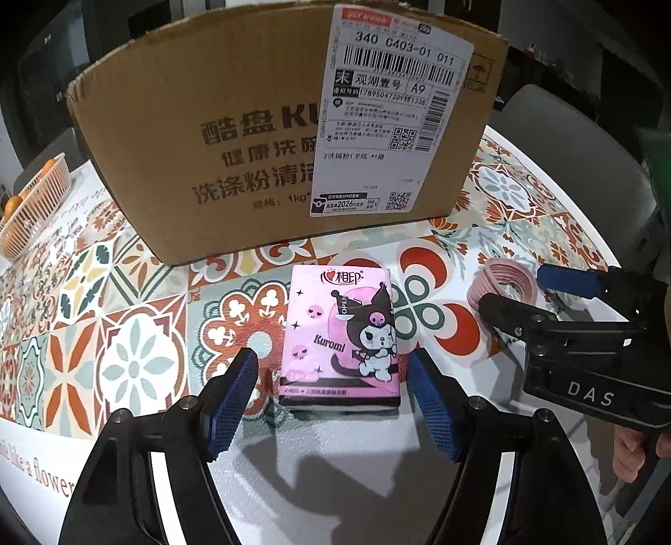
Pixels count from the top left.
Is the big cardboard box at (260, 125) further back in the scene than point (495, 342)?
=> Nope
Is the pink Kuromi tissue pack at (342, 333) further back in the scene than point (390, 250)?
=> Nope
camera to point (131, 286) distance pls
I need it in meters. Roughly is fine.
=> Close to 0.15 meters.
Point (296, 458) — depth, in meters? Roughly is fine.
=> 0.10 meters from the camera.
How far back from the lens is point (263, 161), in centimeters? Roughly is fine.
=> That's 12 centimeters.
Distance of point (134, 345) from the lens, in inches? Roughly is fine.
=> The depth is 5 inches.
